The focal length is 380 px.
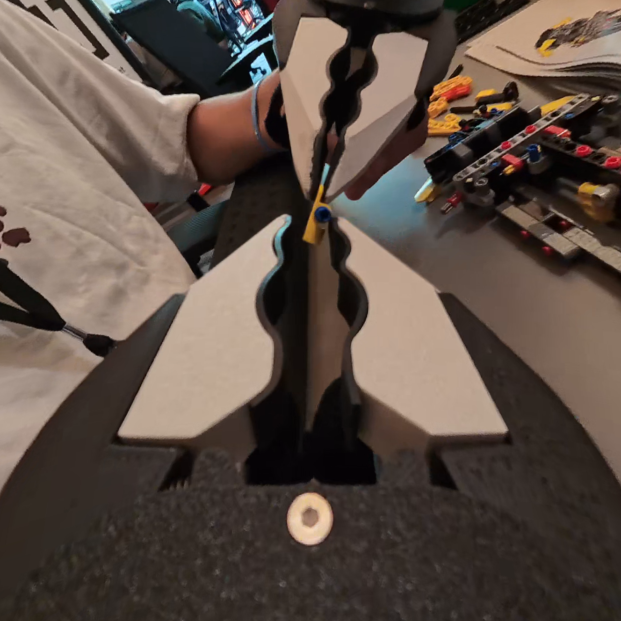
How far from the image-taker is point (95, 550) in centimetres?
5.2

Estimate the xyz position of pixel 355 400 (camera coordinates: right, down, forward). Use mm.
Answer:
(9, 16, 73)

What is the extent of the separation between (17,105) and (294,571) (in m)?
0.378

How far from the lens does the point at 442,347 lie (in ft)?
0.267

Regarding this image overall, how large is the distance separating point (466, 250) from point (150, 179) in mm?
352

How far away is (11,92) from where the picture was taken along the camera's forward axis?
0.913ft

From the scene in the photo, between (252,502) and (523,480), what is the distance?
40 mm

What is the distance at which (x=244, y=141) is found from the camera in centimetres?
37.7

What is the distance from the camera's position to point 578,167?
17.3cm

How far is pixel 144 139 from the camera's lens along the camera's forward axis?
1.235 ft

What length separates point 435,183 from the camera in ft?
0.831

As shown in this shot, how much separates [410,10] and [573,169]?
0.376 feet

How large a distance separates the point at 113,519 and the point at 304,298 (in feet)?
0.693

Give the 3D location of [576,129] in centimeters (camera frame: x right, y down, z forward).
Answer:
(15.6, -10.7, 20.3)

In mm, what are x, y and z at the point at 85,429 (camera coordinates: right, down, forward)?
(-38, 19, 69)

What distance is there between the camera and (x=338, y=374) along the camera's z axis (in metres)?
0.216

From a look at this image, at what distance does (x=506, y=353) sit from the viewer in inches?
3.12

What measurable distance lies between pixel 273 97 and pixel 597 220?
171 millimetres
